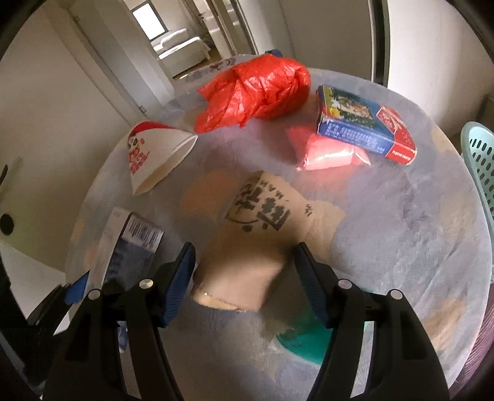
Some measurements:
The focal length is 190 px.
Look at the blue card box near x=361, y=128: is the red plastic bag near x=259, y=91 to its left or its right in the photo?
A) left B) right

A

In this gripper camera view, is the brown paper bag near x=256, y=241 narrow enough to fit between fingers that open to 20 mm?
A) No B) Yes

A

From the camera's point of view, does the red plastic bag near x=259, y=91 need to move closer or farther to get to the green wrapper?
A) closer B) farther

A

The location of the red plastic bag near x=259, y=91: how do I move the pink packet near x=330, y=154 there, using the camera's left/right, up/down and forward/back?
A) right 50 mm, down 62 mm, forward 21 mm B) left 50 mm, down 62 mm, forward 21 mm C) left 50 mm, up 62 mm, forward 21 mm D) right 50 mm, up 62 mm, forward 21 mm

C

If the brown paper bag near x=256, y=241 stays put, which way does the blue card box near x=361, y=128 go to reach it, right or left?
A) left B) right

A

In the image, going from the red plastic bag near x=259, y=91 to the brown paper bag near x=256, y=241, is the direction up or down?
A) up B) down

B

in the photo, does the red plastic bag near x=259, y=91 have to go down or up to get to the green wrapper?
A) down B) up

A

